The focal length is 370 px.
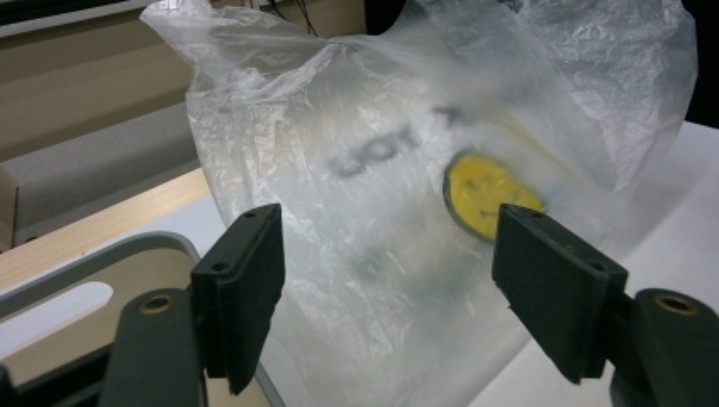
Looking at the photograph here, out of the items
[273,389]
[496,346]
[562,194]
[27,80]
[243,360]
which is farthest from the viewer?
[27,80]

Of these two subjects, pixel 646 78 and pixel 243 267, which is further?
pixel 646 78

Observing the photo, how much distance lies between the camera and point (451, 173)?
0.913 ft

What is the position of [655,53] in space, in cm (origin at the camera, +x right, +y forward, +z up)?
(21.5, 26.5, 10.9)

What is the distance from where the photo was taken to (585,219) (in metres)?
0.31

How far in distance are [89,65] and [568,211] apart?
59.63 inches

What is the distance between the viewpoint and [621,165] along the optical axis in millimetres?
270

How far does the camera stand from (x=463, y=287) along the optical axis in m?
0.27

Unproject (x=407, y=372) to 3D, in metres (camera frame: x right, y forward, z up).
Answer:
(0.031, 0.237, -0.109)

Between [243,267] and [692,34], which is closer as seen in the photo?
[243,267]

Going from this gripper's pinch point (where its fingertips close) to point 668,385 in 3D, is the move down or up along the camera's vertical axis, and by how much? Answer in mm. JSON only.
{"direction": "down", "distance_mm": 17}

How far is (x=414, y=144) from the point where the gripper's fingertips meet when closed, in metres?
0.17

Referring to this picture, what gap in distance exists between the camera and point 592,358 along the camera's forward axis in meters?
0.07

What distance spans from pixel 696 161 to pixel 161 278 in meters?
0.49

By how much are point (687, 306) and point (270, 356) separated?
24.0 centimetres

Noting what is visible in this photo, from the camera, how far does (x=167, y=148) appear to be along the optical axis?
1.90 meters

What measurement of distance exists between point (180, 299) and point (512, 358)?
23.1 cm

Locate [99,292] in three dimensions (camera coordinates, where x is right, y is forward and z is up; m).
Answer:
(-0.226, 0.318, -0.077)

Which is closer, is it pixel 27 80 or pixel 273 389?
pixel 273 389

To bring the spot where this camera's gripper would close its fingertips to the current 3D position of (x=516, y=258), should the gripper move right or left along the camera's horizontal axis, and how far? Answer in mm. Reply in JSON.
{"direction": "right", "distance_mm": 30}

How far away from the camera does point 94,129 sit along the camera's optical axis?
135.1 cm

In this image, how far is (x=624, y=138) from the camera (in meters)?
0.27

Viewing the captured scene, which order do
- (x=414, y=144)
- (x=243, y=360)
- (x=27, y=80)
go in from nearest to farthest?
(x=243, y=360)
(x=414, y=144)
(x=27, y=80)

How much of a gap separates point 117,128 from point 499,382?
8.074ft

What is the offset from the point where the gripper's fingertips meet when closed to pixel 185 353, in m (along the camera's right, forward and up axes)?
(-0.035, -0.059, -0.015)

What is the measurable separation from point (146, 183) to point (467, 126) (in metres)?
1.73

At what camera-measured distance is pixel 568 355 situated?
76 mm
